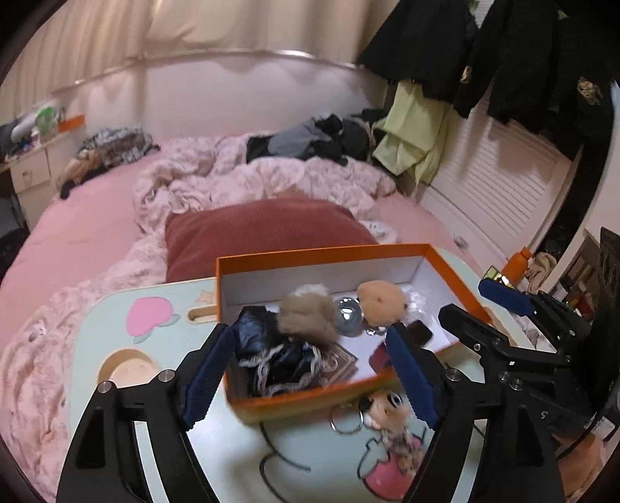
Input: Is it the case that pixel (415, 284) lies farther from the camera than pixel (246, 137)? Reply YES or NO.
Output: NO
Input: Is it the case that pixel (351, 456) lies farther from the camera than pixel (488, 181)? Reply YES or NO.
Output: NO
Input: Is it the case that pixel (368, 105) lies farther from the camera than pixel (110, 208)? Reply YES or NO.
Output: YES
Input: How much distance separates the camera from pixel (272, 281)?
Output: 225 mm
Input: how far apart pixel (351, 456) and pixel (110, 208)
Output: 943 mm
